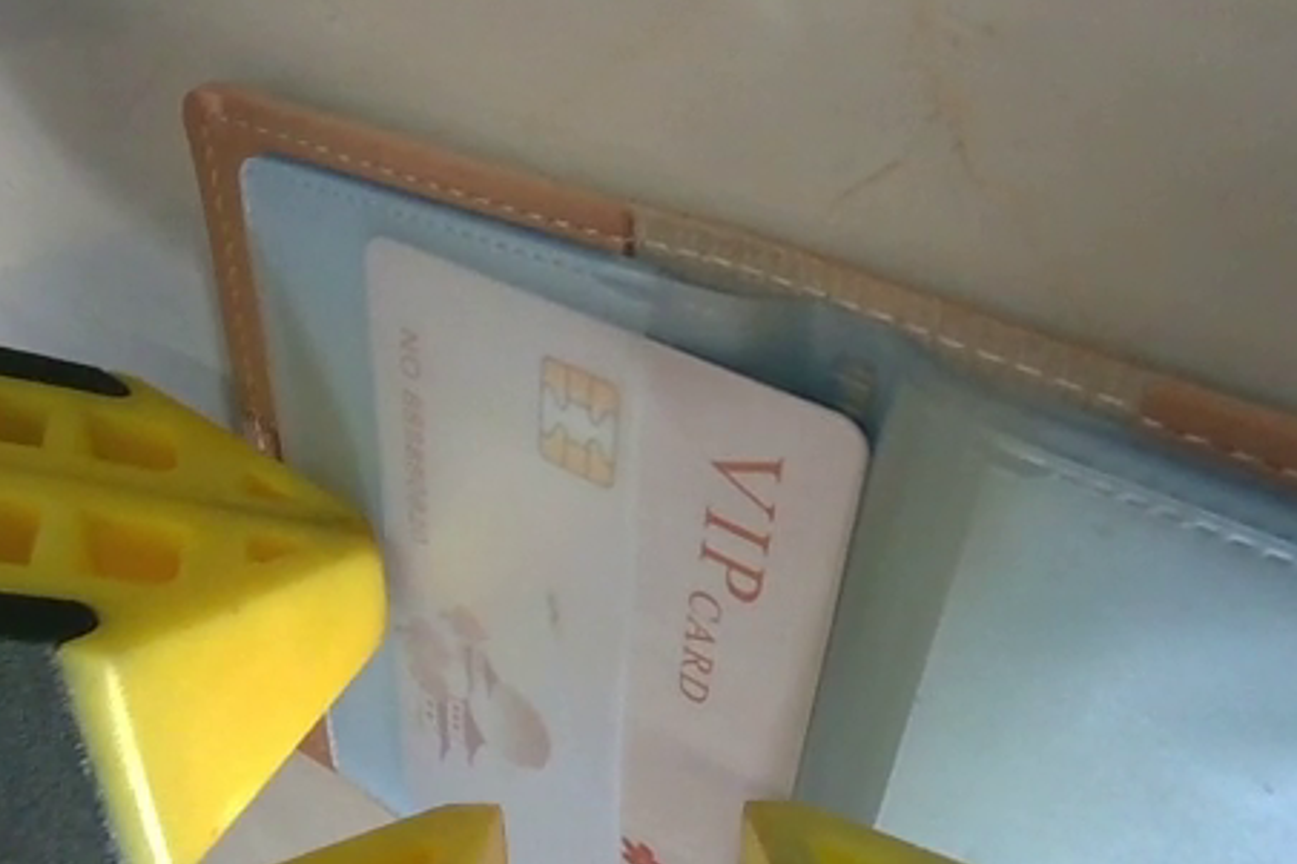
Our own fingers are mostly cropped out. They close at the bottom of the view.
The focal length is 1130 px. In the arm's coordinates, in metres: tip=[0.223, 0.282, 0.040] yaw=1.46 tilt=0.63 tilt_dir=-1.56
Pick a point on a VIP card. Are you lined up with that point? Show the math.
VIP card: at (615, 546)
Going straight down, the gripper lands at: (751, 719)
Gap right in the picture ≈ -0.017 m
Gap up in the picture ≈ 0.014 m
Picture right, in the arm's axes = (cos(yaw), sin(yaw)) = (cos(1.46), sin(1.46)) = (0.111, 0.994)
Picture up, in the arm's axes = (-sin(yaw), cos(yaw)) = (-0.994, 0.111)
Move = gap right × picture right + gap up × picture up = -0.017 × (0.111, 0.994) + 0.014 × (-0.994, 0.111) = (-0.016, -0.015) m
Goal = tip + move = (0.223, 0.282) + (-0.016, -0.015) = (0.207, 0.267) m
Distance to move = √((-0.016)² + (-0.015)²) = 0.022 m
Lined up (within 0.02 m)? 0.022 ≥ 0.02, so no
